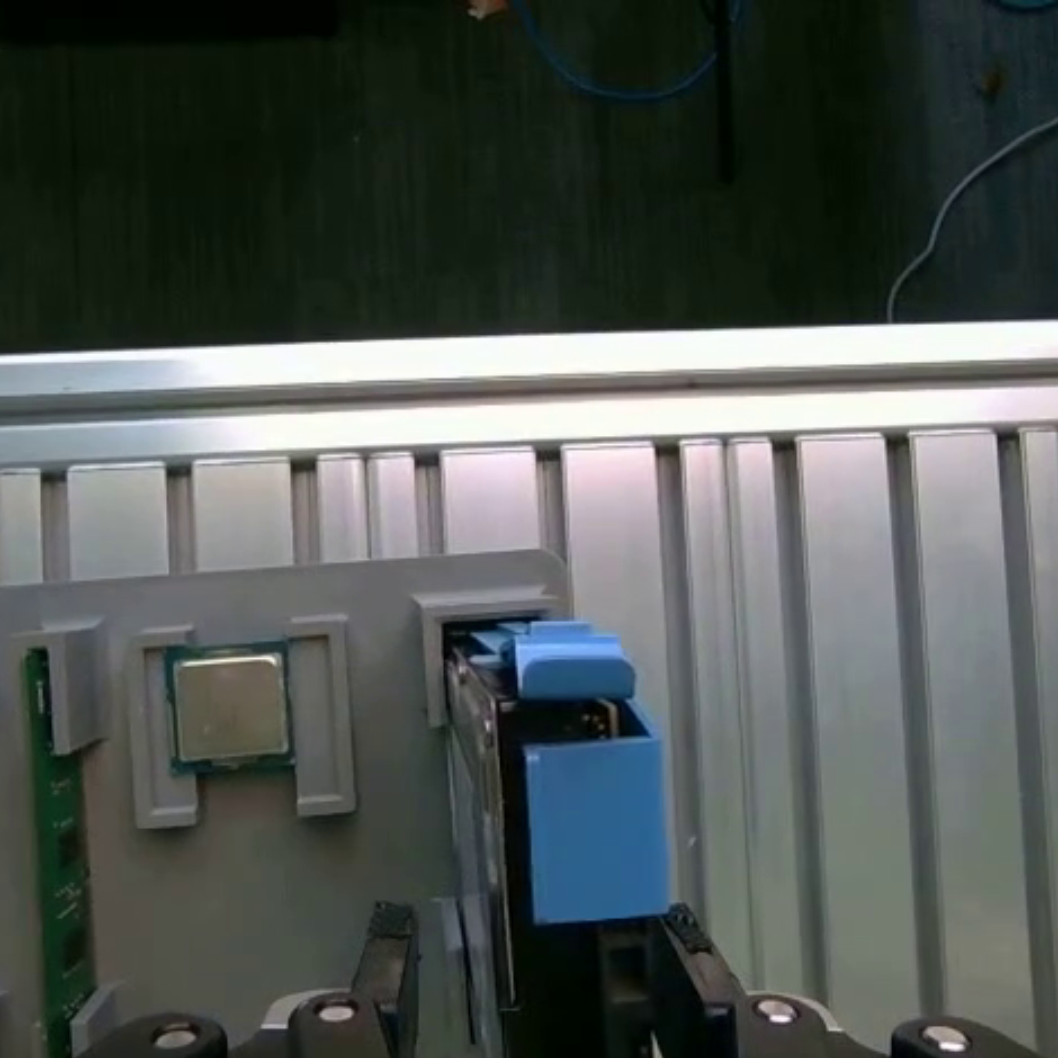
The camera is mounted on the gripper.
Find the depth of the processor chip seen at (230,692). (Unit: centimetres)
Estimated at 26.0 centimetres.

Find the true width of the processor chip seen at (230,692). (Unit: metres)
About 0.033 metres across.

